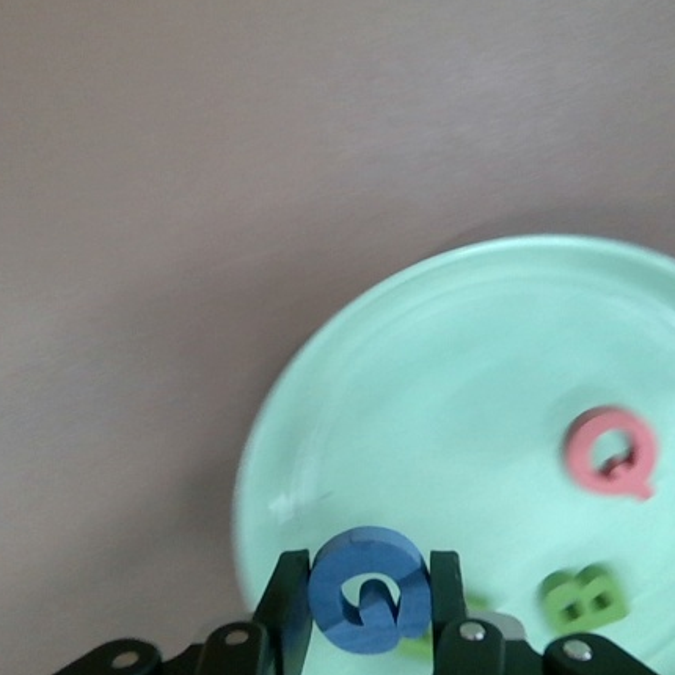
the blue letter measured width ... 2.8 cm
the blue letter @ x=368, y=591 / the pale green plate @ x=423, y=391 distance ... 8.6 cm
